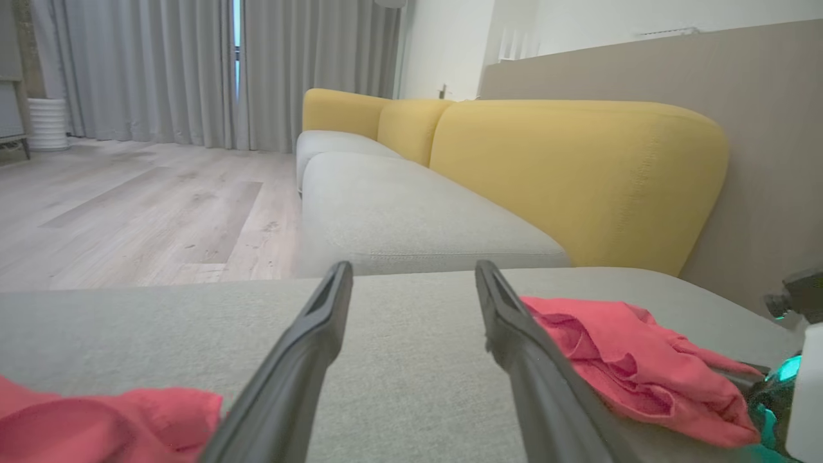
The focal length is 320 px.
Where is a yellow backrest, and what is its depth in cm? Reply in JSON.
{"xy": [604, 169], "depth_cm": 69.7}
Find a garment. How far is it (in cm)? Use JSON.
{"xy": [647, 372], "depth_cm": 19.5}
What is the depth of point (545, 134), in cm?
87.2
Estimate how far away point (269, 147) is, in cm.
316.6
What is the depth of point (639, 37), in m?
1.159
